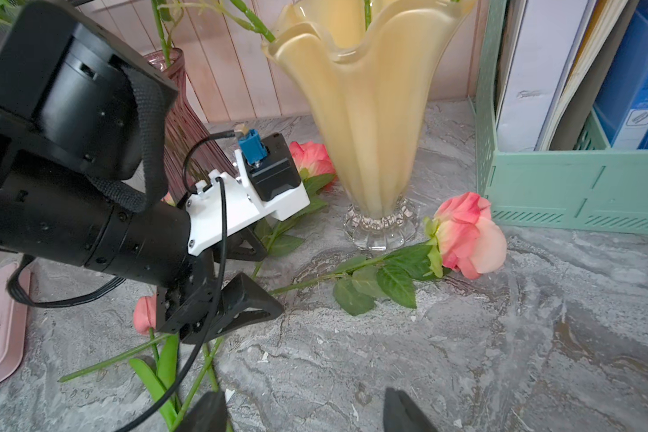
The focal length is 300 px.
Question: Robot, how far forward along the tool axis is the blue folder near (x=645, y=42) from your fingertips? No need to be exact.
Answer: Looks like 19 cm.

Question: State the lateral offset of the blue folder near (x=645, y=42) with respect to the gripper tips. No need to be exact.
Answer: I'd say 24 cm right.

